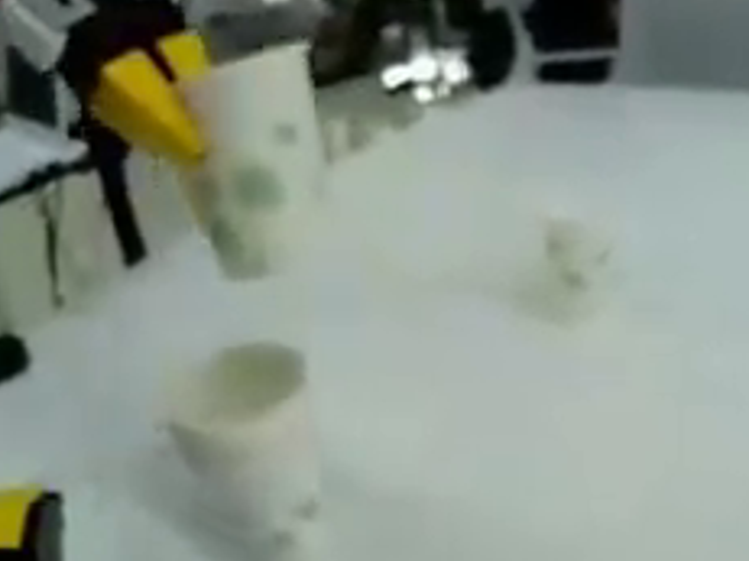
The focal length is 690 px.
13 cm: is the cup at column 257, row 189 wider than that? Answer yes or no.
No
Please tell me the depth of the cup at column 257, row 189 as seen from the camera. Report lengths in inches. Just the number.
10.1
